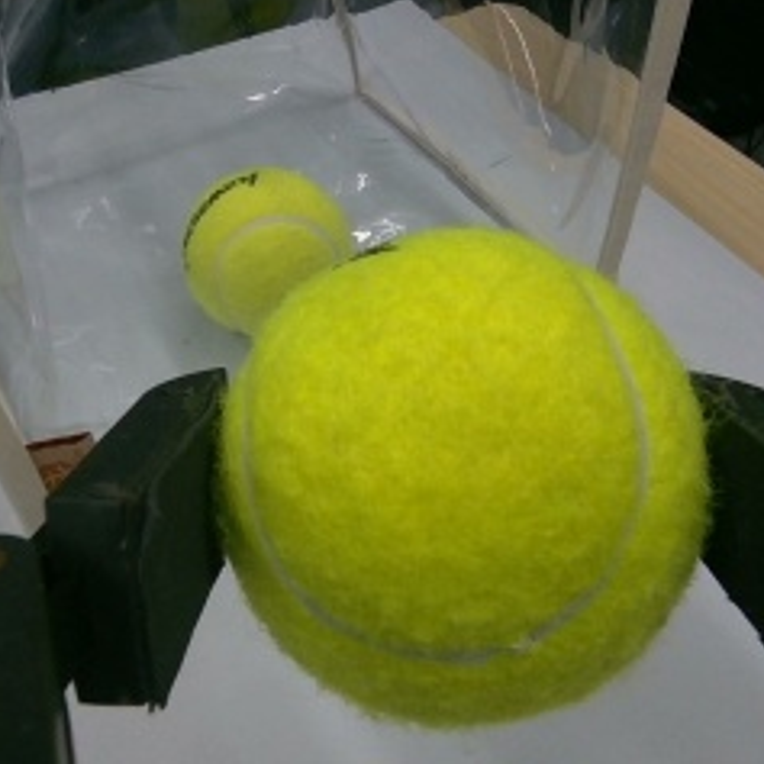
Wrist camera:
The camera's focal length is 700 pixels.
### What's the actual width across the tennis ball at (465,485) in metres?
0.049

